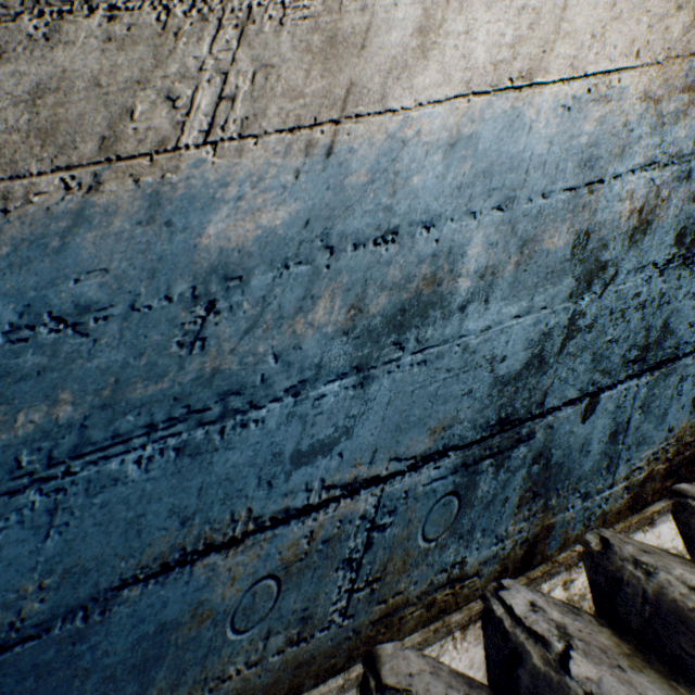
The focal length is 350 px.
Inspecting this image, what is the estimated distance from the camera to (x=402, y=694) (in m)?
0.68

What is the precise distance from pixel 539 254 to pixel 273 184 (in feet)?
2.19

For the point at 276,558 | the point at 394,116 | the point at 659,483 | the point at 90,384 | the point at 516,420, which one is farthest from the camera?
the point at 659,483

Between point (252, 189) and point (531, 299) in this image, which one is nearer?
point (252, 189)

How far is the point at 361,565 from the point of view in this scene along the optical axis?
78 cm

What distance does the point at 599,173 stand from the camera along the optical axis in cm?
92

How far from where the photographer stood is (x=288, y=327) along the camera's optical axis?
74cm

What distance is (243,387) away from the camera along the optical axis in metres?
0.72

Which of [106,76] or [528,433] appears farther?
[528,433]

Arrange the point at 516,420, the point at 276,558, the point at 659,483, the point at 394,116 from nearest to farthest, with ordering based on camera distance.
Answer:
the point at 276,558
the point at 394,116
the point at 516,420
the point at 659,483

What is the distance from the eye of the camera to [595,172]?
92 cm

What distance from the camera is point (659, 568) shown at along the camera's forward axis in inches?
30.0

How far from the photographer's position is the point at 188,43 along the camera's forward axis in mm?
693

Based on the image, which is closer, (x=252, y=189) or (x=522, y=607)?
(x=252, y=189)

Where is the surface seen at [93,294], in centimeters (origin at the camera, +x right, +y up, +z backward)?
(-48, 10, -66)

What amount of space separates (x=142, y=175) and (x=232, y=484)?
64 cm

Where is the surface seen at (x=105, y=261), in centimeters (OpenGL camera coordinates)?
(-46, 16, -66)

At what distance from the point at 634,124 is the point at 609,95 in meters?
0.11

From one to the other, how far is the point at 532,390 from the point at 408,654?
67cm

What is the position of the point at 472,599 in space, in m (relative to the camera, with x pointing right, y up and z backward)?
(0.30, -0.61, -0.84)

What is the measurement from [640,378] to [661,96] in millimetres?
788

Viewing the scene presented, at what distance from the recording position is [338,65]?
2.50 ft

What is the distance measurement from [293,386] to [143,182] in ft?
1.63
